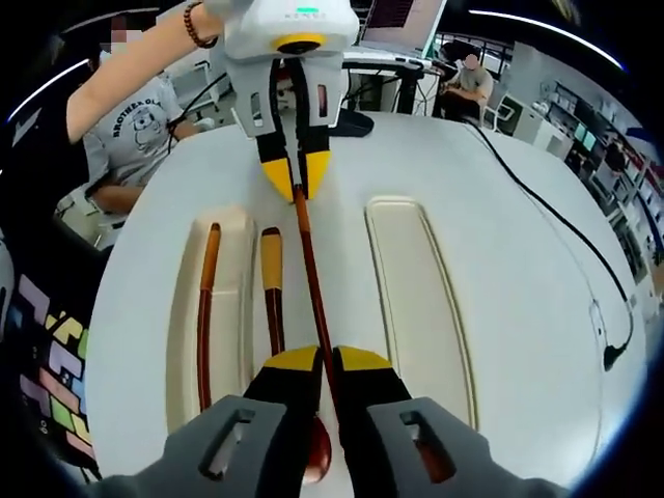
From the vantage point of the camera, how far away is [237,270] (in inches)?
6.04

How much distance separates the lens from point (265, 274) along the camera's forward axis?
14.6 cm

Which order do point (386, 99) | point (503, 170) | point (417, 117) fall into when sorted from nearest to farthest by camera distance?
point (503, 170) → point (417, 117) → point (386, 99)

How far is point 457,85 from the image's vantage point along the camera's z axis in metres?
1.27

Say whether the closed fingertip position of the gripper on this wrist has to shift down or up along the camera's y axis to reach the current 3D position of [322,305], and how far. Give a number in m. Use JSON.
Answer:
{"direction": "up", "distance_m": 0.020}

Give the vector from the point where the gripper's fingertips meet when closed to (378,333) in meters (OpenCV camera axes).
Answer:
(0.019, -0.002, 0.000)

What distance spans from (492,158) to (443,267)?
0.28 m

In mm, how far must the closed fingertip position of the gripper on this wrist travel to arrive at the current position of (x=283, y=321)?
42

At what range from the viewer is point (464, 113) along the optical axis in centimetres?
138.7

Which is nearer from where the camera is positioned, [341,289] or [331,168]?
[341,289]

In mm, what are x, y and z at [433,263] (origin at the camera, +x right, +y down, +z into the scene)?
(81, 12, 158)

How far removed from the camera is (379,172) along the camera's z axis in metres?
0.23

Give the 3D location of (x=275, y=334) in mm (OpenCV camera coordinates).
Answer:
(-33, 53, 124)

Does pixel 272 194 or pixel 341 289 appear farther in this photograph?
pixel 272 194

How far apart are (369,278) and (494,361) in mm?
116

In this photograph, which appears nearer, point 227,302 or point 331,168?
point 227,302

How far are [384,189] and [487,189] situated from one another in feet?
0.49

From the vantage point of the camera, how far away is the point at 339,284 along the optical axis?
5.85 inches

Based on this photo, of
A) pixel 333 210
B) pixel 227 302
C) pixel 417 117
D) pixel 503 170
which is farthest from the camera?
pixel 417 117

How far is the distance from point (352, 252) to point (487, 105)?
89.60 inches

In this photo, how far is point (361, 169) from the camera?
0.748ft

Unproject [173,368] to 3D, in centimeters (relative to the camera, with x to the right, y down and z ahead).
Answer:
(-10.7, 8.3, 10.5)

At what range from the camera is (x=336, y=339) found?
0.13m

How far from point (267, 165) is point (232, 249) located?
0.236 ft

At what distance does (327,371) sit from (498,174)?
0.34m

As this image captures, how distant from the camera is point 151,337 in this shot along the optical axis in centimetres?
11.7

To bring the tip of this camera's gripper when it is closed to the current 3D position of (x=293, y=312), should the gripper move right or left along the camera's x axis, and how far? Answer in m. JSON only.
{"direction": "left", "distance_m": 0.035}
